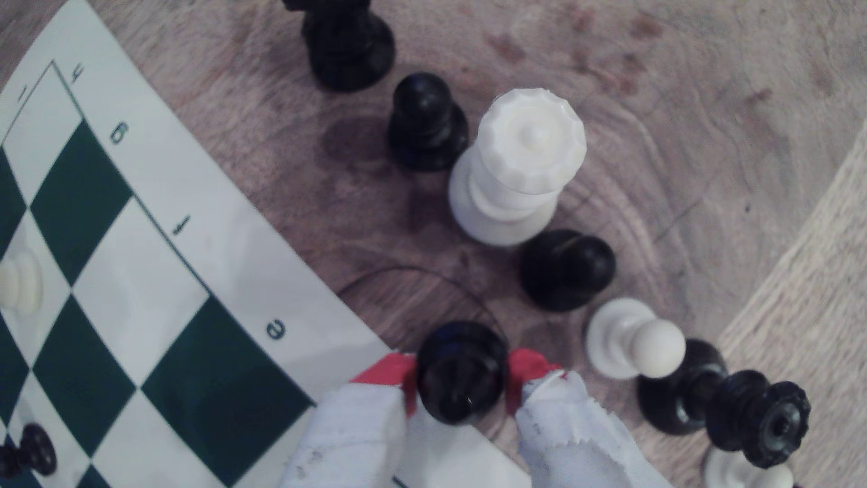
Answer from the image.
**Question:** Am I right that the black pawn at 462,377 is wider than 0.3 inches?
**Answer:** Yes.

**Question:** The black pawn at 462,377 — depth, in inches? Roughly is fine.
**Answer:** 4

